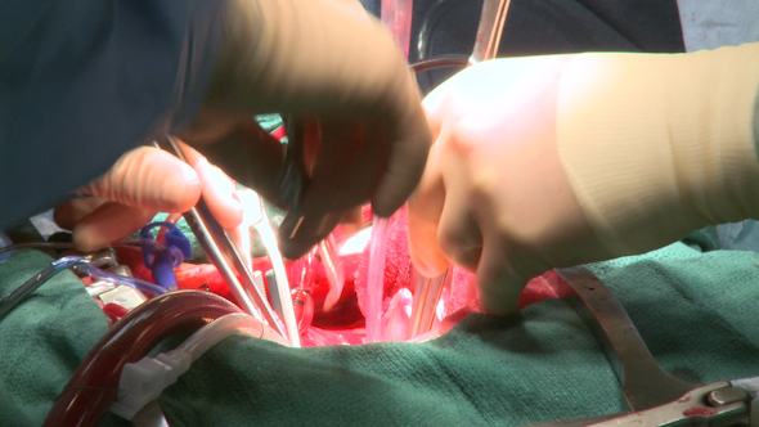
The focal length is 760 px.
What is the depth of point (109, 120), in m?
0.201
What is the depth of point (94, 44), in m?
0.197
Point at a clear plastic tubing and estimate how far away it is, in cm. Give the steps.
Position in the image: (376, 278)
Edges: (372, 341), (378, 216)
Apparent size = √((378 − 372)² + (341 − 216)²) = 125 px
True size ≈ 6.6 cm
Distance = focal length × true size / apparent size = 760 × 6.6 / 125 = 40.1 cm
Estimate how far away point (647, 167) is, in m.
0.306
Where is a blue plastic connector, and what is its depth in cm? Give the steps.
Position in the image: (166, 255)
Edges: (165, 221), (167, 288)
Apparent size = √((167 − 165)² + (288 − 221)²) = 67 px
True size ≈ 3.5 cm
Distance = focal length × true size / apparent size = 760 × 3.5 / 67 = 39.7 cm
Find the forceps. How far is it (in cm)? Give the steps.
Position in the image: (229, 257)
Edges: (157, 142), (291, 345)
Apparent size = √((291 − 157)² + (345 − 142)²) = 243 px
True size ≈ 12.0 cm
Distance = focal length × true size / apparent size = 760 × 12.0 / 243 = 37.5 cm
